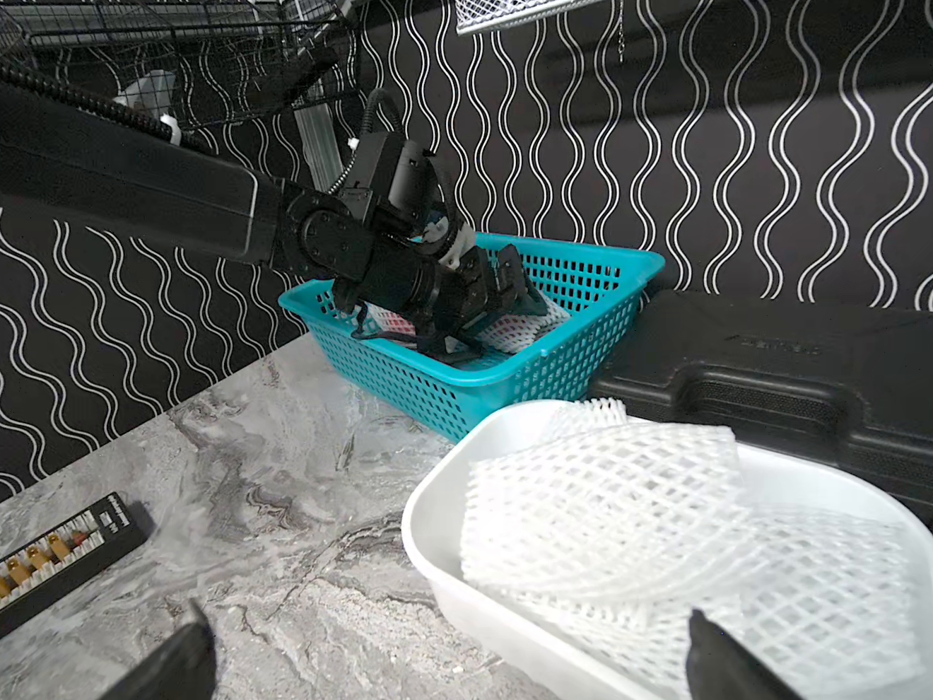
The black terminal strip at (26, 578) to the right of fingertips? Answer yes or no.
No
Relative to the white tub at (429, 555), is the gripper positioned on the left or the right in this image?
Right
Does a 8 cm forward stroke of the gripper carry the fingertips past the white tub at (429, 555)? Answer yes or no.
No
